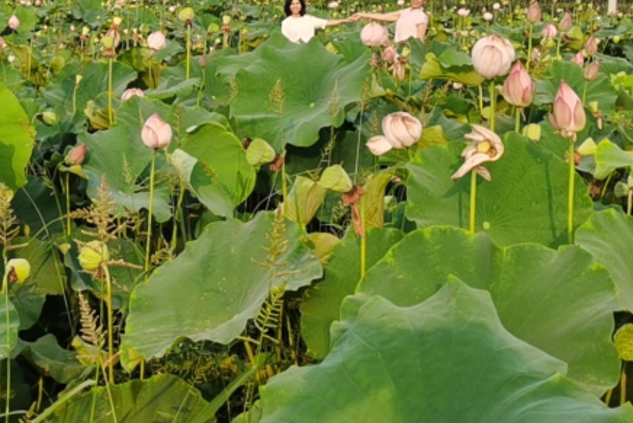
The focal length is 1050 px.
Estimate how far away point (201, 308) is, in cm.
254.7
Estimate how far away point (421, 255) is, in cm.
226.7
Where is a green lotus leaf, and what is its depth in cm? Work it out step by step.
Pixel: (516, 291)
Edge pixels: (394, 247), (609, 329)
Size in the image = √((609 - 394)² + (329 - 247)²) = 230 px
Physical size ≈ 48.0 cm
Distance = focal length · physical size / size in the image = 1050 · 48.0 / 230 = 219.1 cm
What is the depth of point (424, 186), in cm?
286.7
